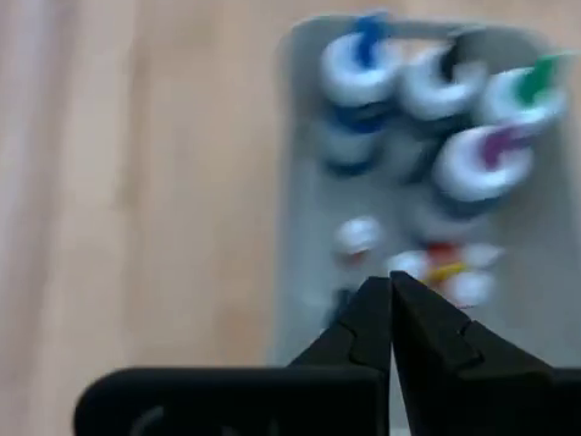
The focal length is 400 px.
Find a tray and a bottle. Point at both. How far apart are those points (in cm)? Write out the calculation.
Tray: pixel (542, 313), depth ≈ 23.3 cm
Bottle: pixel (361, 58), depth ≈ 16.8 cm
Offset in the image plane ≈ 16.5 cm
Depth offset = 23.3 - 16.8 = 6.5 cm
Straight-line distance = √(offset in the image plane² + depth offset²) = √(16.5² + 6.5²) = 17.7 cm
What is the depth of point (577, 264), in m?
0.232
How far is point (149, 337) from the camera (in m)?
0.220
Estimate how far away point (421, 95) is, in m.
0.170
